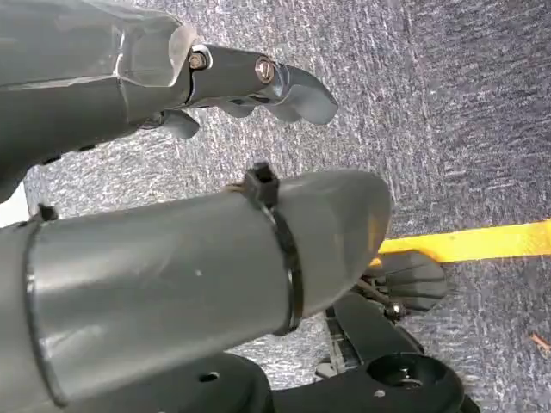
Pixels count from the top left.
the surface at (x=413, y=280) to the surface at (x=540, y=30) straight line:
35.7 cm
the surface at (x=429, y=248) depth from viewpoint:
55.7 cm
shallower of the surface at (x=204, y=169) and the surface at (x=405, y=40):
the surface at (x=405, y=40)
